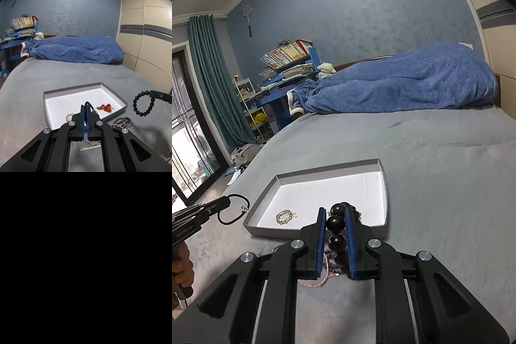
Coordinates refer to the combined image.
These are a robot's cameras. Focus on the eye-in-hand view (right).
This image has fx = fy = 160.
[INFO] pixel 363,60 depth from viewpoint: 55.5 in
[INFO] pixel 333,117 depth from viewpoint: 37.0 in
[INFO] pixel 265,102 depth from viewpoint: 60.2 in
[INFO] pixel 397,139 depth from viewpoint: 20.2 in
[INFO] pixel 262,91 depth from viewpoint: 54.9 in
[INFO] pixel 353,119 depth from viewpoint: 31.9 in
